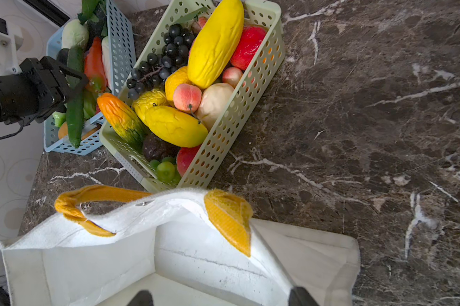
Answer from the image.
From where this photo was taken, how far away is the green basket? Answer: 34.6 cm
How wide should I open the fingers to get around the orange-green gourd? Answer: 4.3 cm
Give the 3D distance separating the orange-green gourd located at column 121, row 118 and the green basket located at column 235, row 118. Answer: 18.7 cm
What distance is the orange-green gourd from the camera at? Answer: 38.5 cm
